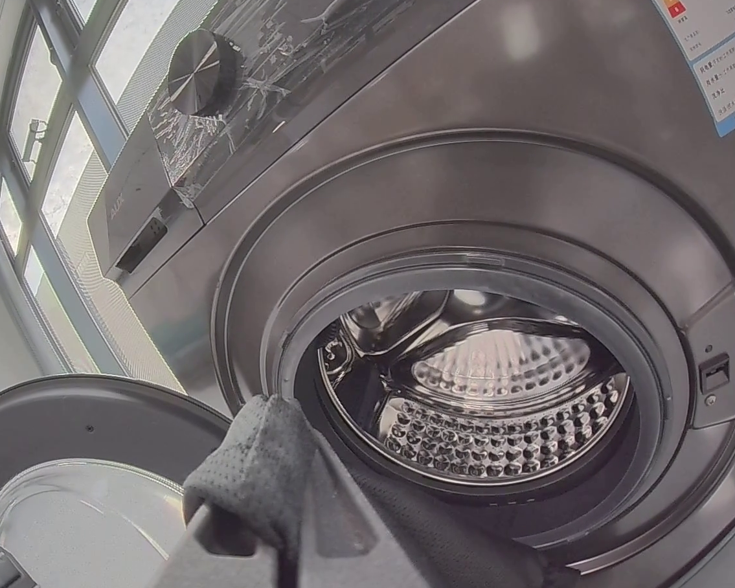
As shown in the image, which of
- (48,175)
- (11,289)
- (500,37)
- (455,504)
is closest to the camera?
(500,37)

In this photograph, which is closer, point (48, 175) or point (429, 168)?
point (429, 168)

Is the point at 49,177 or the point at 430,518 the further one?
the point at 49,177

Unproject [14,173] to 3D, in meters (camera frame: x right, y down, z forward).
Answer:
(-2.812, -0.921, 1.627)

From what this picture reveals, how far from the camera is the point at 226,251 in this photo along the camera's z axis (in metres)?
0.252

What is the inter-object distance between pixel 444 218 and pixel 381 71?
8.9 cm

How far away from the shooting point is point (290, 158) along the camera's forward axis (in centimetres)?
19.6

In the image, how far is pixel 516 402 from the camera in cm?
51.6

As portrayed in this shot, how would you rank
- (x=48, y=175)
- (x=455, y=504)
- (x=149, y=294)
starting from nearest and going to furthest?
(x=149, y=294) → (x=455, y=504) → (x=48, y=175)

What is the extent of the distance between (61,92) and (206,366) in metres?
2.046

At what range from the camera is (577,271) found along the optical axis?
18.3 cm

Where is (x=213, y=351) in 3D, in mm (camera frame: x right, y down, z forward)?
(-154, 62, 318)

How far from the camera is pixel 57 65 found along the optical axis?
95.7cm

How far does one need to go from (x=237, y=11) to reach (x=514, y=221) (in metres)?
0.212

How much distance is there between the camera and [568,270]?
184 mm

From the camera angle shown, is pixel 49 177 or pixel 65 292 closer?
pixel 49 177

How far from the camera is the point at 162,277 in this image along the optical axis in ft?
0.974

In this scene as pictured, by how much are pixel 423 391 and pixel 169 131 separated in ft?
1.835

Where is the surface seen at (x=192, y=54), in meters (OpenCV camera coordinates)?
(-0.108, -0.158, 0.165)

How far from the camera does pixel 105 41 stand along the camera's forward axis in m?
0.978

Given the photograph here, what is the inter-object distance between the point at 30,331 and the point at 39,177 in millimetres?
1802

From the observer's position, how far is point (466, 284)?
0.202 meters

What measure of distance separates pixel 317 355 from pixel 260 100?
10.36 inches
